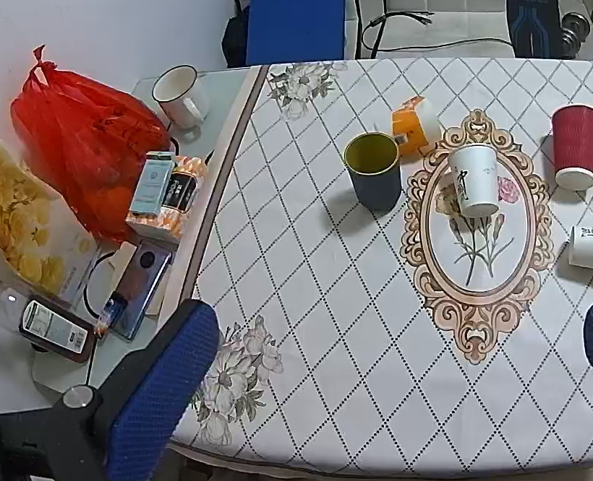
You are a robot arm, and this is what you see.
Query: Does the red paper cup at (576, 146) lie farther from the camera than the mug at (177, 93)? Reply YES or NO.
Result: NO
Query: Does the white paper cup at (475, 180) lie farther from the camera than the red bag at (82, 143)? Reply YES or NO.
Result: NO
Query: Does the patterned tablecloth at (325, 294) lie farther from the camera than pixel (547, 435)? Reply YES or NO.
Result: YES
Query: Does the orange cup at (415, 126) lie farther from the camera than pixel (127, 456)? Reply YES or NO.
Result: YES
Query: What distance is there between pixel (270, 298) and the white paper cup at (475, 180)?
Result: 32.9 cm
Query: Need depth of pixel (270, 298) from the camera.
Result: 63.1 cm
